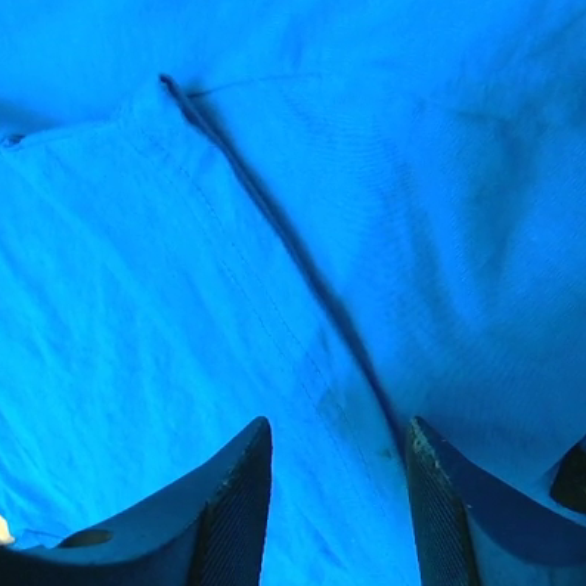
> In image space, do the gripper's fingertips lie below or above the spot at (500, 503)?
above
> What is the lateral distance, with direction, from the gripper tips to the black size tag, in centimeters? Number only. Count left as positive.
-5.7
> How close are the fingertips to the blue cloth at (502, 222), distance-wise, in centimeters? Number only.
6.5
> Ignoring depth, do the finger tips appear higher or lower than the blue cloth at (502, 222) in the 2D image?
lower
